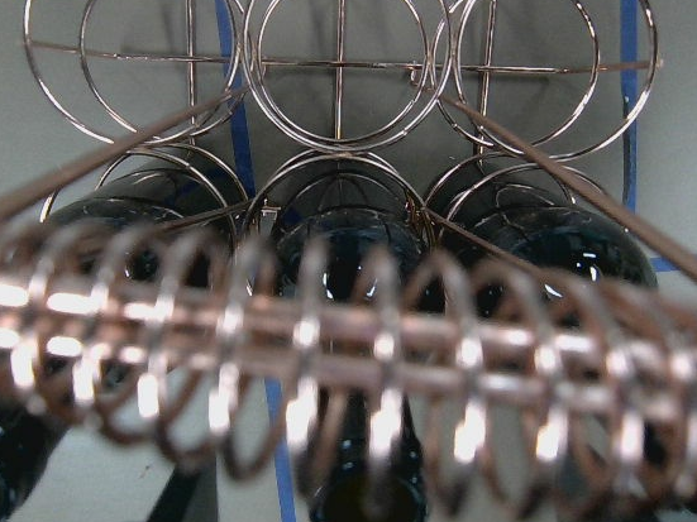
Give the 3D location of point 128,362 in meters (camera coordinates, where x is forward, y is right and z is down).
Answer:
(0.129, -0.048, 0.022)

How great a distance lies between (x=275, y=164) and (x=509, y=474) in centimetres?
26.8

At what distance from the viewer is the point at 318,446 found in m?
0.13

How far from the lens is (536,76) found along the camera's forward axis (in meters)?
0.35

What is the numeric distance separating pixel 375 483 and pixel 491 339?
39 mm

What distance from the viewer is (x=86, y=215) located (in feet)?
0.76

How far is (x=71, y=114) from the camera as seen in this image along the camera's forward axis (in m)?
0.34

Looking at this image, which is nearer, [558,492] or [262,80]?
[558,492]

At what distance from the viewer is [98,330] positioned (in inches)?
4.86

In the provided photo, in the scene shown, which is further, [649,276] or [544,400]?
[649,276]

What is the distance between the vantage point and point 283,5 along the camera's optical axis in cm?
33.1

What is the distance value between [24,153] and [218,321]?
0.961ft

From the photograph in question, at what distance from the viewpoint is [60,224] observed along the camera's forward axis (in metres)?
0.22

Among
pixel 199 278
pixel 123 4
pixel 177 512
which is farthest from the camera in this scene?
pixel 123 4

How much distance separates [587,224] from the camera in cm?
21.7

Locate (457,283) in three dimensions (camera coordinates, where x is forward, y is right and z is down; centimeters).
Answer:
(18.2, 3.4, 0.7)

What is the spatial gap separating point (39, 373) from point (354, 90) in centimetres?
26.1

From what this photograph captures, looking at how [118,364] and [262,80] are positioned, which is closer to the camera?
[118,364]

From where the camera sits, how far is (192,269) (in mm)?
195

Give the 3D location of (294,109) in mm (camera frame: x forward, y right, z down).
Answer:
(346, -32, -91)

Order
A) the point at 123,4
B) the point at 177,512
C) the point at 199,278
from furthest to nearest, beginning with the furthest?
the point at 123,4 > the point at 199,278 > the point at 177,512

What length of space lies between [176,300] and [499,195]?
0.704 ft

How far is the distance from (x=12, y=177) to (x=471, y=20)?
0.29 meters
